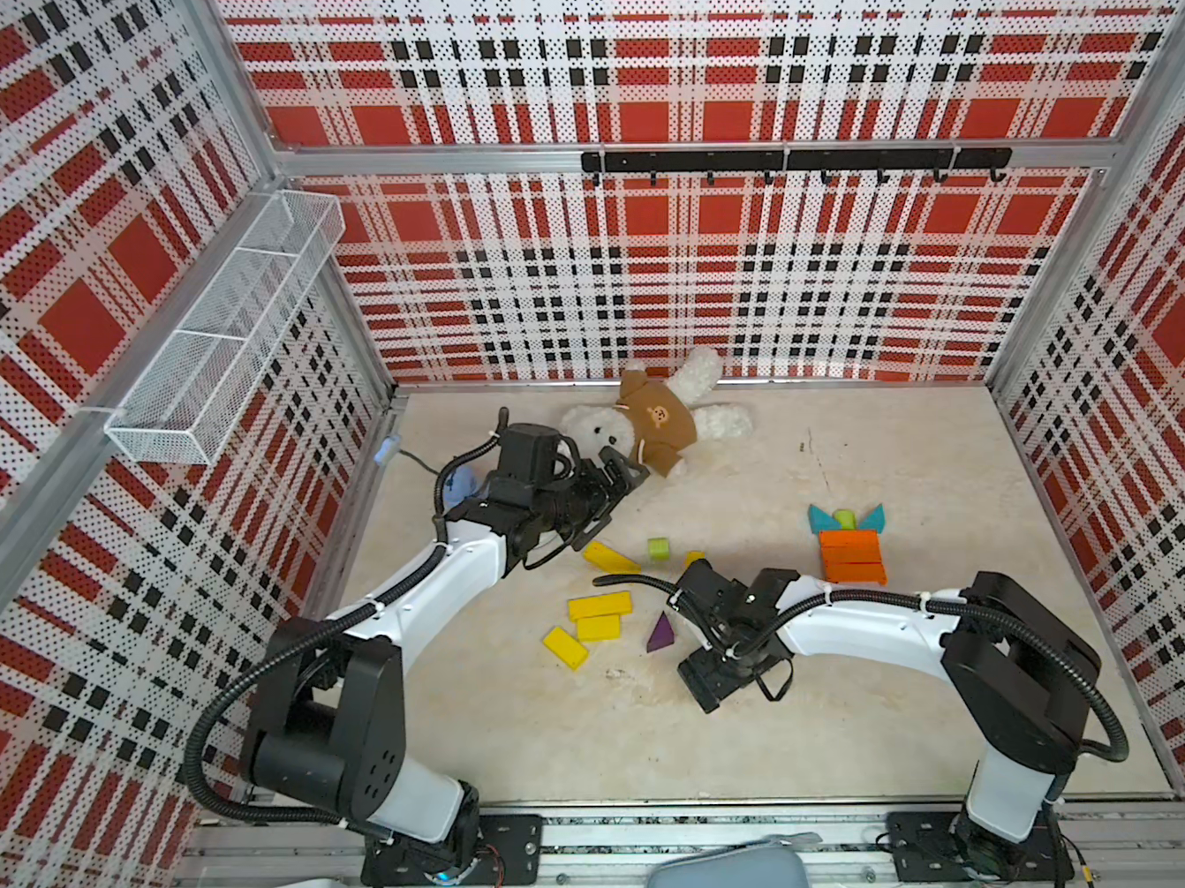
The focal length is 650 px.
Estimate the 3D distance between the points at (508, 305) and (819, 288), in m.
0.551
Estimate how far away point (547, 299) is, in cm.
114.4
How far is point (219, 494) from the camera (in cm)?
82.3
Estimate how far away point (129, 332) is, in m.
0.686
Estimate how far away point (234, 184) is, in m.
0.861
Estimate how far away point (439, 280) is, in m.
1.101
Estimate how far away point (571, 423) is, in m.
1.072
